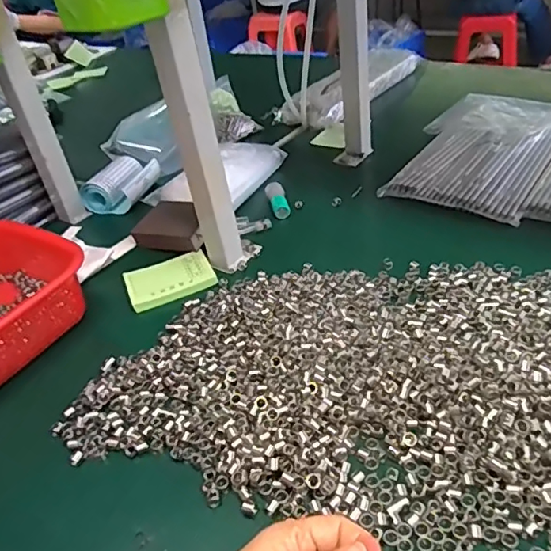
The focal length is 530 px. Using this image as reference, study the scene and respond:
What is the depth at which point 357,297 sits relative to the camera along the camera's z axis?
1.770ft

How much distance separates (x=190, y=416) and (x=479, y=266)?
1.101 feet

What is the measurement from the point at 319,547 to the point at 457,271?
0.352 m

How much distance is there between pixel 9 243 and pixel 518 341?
0.579 m

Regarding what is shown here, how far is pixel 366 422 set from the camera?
0.419 meters

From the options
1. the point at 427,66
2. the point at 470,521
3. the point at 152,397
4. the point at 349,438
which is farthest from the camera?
the point at 427,66

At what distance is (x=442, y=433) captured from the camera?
40.0 cm

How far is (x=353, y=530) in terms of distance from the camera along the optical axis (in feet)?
0.991

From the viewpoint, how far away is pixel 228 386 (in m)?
0.467

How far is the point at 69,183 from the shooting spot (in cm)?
79.1

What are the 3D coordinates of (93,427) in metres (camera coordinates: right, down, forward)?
(-0.153, 0.129, 0.458)

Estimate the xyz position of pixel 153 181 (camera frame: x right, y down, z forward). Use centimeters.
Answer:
(-19.1, -14.7, 84.7)

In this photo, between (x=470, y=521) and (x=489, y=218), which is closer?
(x=470, y=521)

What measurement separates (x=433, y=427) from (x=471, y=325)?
12.9 centimetres

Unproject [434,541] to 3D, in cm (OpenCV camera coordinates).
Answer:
(10.2, 17.2, 34.0)

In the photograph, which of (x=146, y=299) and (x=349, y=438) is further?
(x=146, y=299)

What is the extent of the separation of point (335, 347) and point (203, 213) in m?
0.244

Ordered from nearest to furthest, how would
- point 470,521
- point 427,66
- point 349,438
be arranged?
point 470,521 → point 349,438 → point 427,66

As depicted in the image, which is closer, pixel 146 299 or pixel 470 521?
pixel 470 521

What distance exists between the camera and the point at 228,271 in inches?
24.92

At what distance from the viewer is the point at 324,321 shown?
50.2cm

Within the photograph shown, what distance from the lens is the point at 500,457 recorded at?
1.220 feet

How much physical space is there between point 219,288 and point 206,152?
0.486 ft
